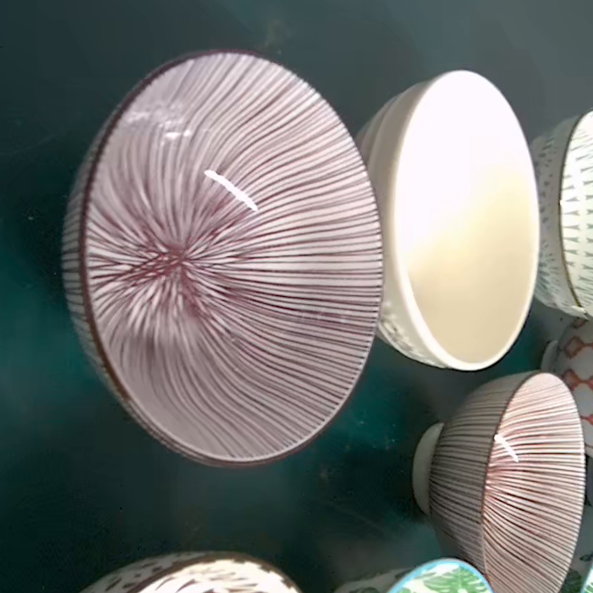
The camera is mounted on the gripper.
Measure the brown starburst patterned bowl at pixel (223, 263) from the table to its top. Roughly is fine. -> 52 mm
